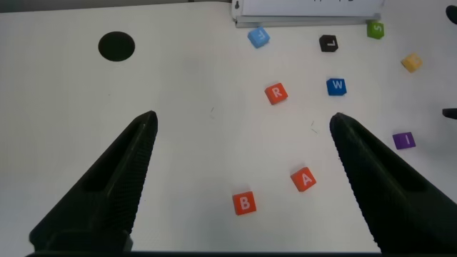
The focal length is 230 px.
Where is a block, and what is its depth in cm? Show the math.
Location: (243, 199)
Edge pixels: (234, 205), (254, 200)
Span in the image = sqrt((254 - 234)^2 + (205 - 200)^2) = 21 px
Real span: about 3.1 cm
Depth = focal length * real span / span in the image = 230 * 3.1 / 21 = 34.0 cm
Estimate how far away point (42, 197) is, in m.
0.31
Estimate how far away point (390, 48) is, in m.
0.51
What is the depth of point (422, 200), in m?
0.07
